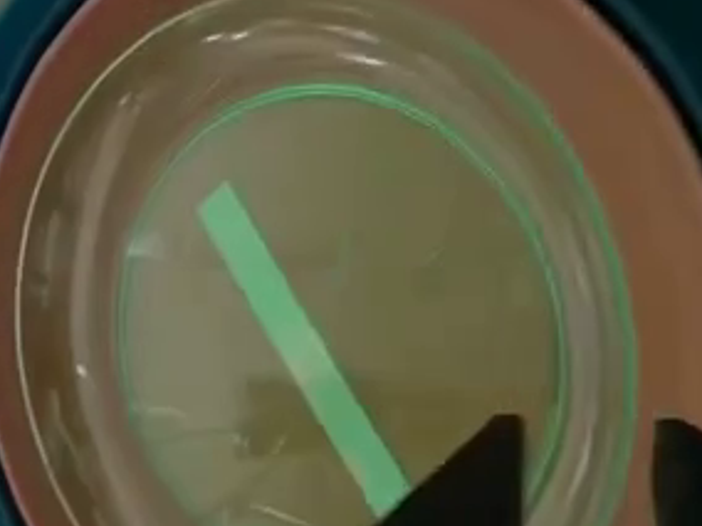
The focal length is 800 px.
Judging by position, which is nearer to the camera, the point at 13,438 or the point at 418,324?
the point at 418,324

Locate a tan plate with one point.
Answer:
(685,243)

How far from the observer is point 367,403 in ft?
0.57

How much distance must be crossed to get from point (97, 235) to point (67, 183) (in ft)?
0.04

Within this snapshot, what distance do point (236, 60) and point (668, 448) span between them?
126mm

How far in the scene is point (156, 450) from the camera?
0.648 feet

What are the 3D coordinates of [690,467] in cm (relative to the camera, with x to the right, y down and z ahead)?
(3.7, 2.3, 8.2)

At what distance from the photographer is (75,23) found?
189 mm

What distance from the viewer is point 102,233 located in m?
0.20

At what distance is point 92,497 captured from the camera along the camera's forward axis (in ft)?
0.66

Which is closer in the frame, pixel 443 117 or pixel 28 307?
pixel 443 117

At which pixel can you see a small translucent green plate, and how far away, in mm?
(329,292), 179 mm

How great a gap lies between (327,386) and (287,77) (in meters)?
0.07

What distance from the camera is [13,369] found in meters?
0.21

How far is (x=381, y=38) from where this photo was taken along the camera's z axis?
0.16 meters

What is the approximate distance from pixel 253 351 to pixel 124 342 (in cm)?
3.3

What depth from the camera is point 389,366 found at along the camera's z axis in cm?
17.2

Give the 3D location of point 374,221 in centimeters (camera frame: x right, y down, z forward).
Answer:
(0.6, -0.9, 17.3)

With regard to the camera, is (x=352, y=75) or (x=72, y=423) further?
(x=72, y=423)
